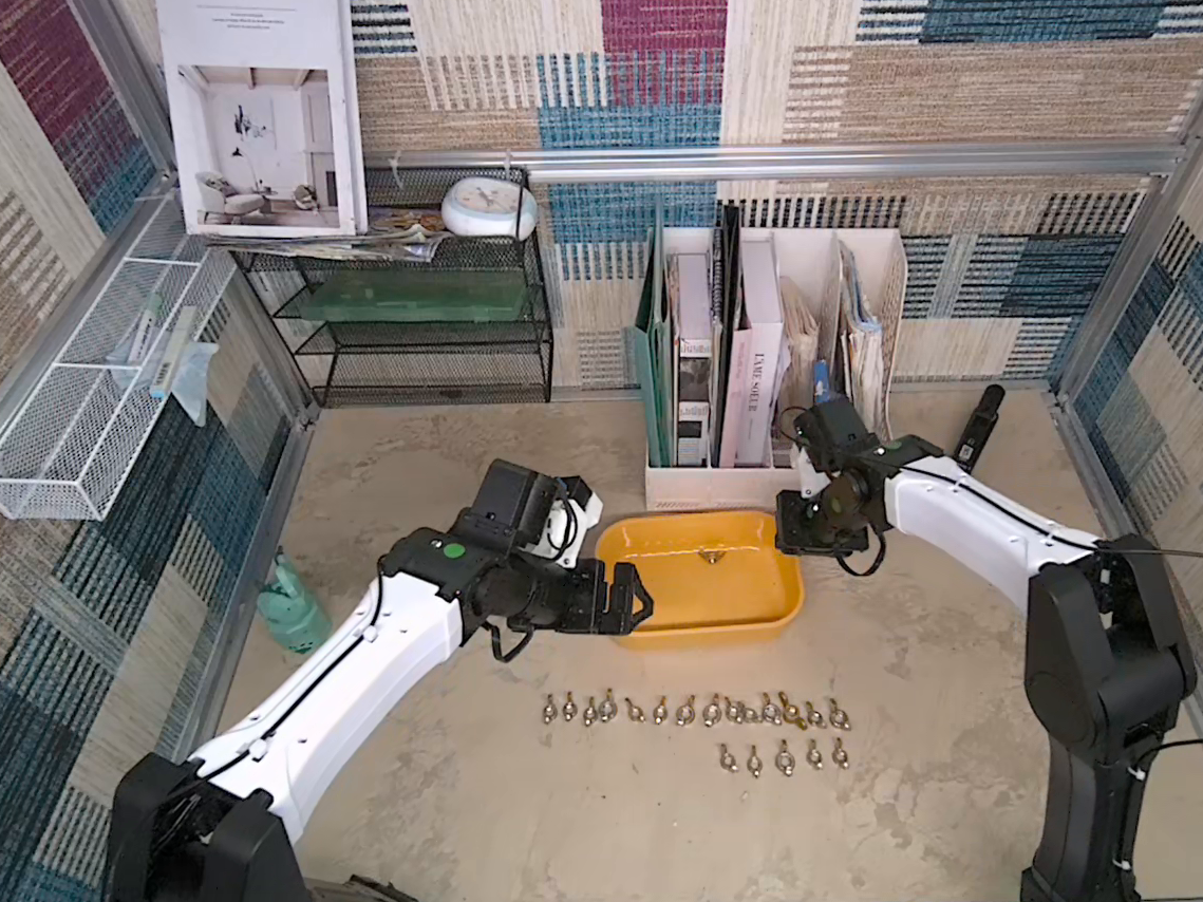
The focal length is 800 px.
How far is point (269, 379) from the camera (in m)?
1.187
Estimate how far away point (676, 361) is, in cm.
95.0
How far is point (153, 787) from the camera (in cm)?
42.0
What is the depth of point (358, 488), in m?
1.134
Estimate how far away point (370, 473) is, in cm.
114.5
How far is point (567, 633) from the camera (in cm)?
72.6
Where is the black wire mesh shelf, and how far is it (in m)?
(468, 320), 0.947 m
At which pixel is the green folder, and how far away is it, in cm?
(654, 332), 86.4 cm
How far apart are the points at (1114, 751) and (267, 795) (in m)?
0.529
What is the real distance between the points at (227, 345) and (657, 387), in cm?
61.0
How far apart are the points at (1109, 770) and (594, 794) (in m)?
0.507
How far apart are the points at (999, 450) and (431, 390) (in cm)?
85.9
